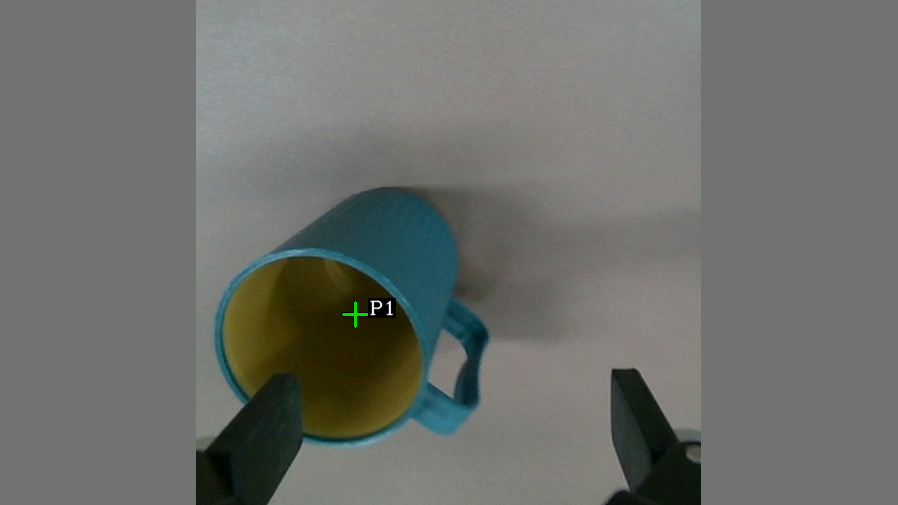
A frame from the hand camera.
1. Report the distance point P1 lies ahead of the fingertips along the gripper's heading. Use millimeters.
107 mm.
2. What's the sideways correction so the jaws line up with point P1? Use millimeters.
Left 58 mm.
